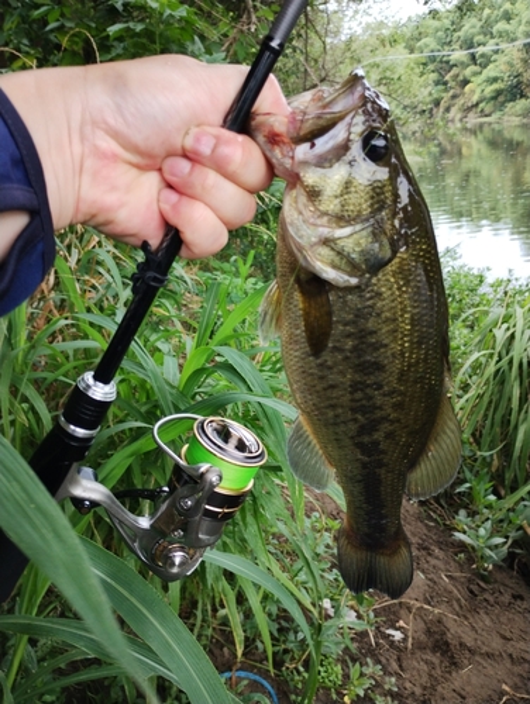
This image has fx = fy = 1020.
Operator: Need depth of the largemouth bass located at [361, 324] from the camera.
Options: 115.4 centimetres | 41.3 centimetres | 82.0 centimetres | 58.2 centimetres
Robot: 58.2 centimetres
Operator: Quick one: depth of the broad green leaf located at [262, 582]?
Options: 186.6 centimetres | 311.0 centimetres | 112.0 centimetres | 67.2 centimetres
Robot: 67.2 centimetres
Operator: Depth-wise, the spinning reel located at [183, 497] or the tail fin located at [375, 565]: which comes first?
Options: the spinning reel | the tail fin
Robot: the spinning reel
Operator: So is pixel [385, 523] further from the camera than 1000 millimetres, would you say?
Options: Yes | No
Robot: No
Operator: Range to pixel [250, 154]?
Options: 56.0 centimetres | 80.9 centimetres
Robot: 56.0 centimetres
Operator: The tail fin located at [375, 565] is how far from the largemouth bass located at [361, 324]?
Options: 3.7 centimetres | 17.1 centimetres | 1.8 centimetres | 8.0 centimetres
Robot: 17.1 centimetres
